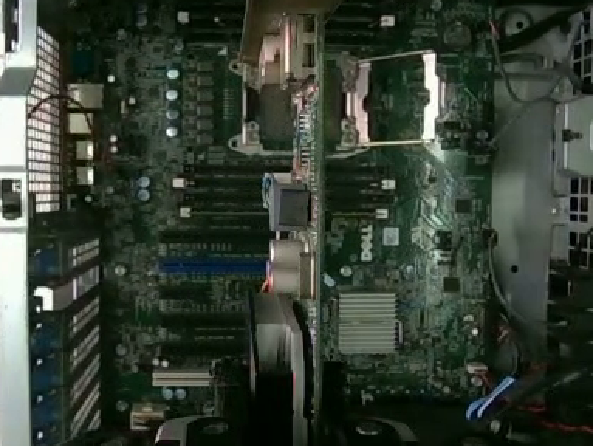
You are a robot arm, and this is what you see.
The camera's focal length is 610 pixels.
Is it more than 0.1 metres from the camera to the gpu near (285, 324)? Answer: Yep.
is the camera less than 0.2 metres away from the motherboard near (171, 154) Answer: Nope.
Between the point at (582, 194) and the point at (14, 154), which is nearer the lens? Answer: The point at (14, 154).
